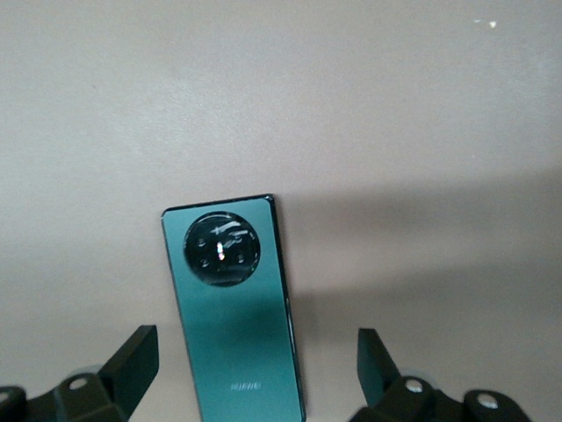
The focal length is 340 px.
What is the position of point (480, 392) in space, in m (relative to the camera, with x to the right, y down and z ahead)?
(0.059, 0.054, 0.100)

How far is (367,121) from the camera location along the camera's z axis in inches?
8.07

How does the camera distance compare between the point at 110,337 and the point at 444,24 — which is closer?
the point at 444,24

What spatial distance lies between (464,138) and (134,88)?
0.670 feet

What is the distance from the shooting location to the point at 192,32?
20.4cm

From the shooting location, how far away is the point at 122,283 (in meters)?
0.229

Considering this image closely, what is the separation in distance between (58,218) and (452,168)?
0.256m

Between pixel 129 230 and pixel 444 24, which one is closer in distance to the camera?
pixel 444 24

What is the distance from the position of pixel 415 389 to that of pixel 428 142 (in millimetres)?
148

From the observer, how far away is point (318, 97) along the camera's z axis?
20.5 centimetres

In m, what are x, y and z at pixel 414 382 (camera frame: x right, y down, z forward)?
(0.041, 0.053, 0.105)

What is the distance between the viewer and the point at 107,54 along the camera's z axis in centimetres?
20.9

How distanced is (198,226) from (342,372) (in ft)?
0.448

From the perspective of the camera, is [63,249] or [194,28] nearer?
[194,28]

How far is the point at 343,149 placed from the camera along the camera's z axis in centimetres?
20.8

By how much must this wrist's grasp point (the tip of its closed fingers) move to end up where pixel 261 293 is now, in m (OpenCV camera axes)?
(-0.003, -0.009, 0.051)

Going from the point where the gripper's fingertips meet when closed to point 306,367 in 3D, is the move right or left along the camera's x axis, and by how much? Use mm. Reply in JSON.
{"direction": "right", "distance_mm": 27}

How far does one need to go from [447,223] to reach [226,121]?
151mm

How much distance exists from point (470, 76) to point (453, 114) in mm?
23

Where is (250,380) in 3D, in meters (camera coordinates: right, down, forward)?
(-0.022, 0.111, 0.225)

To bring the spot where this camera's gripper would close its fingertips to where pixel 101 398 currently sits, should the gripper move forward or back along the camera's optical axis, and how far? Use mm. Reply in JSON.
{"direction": "back", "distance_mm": 64}

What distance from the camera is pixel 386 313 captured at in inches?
8.65

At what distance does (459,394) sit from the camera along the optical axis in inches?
8.81

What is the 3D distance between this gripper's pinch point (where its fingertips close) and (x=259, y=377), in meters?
0.078

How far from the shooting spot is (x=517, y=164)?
0.666 feet
